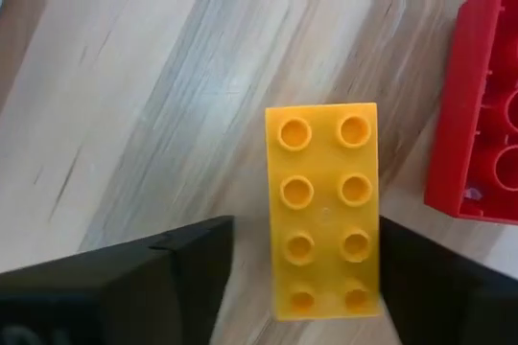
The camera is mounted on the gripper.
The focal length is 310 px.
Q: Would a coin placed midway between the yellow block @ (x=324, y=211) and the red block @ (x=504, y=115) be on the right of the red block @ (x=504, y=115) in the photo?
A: no
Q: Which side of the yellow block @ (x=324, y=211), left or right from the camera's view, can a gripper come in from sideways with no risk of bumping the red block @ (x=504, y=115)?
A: left
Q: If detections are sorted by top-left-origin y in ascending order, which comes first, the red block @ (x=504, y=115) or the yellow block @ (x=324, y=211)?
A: the red block
